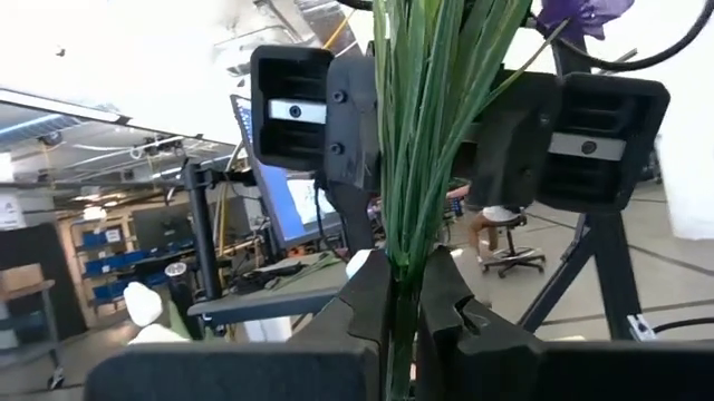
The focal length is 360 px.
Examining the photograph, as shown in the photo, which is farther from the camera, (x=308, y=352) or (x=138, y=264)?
(x=138, y=264)

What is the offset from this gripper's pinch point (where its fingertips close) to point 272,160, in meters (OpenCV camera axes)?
(-0.056, -0.041, 0.079)

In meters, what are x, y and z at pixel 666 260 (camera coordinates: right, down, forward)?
(2.683, 0.495, 3.130)

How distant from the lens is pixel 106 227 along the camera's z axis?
15.886 feet

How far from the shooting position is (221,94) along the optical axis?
13.558 ft

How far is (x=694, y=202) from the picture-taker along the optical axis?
3.289 meters

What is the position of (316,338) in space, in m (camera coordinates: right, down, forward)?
(-0.007, 0.022, 0.058)

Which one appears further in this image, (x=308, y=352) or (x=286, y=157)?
(x=286, y=157)

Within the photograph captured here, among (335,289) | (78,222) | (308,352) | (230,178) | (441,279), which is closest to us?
(308,352)

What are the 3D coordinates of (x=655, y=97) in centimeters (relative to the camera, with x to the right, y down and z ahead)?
(12.8, -4.6, 15.5)

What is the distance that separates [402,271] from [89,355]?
502.0 centimetres

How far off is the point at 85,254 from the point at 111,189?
90.5 centimetres

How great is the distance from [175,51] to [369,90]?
3.946 meters

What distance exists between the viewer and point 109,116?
10.316 ft

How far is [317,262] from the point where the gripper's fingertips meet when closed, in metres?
1.108

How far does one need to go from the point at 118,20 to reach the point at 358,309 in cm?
370.9

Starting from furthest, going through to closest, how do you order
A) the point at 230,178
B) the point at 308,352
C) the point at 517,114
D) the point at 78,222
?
the point at 78,222, the point at 230,178, the point at 517,114, the point at 308,352

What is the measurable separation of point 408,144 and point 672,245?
177.43 inches

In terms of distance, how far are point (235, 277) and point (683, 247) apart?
159.82 inches

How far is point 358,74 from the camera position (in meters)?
0.157

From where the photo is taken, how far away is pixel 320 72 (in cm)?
18.4

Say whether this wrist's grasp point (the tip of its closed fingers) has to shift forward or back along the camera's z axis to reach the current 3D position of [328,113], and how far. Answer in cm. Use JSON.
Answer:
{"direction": "forward", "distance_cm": 6.0}

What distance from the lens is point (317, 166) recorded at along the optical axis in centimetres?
18.8

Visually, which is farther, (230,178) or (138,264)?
(138,264)

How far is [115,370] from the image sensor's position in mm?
35

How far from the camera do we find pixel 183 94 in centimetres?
383.7

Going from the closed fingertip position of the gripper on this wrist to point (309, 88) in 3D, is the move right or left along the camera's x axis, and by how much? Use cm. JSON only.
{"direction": "left", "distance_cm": 3.6}
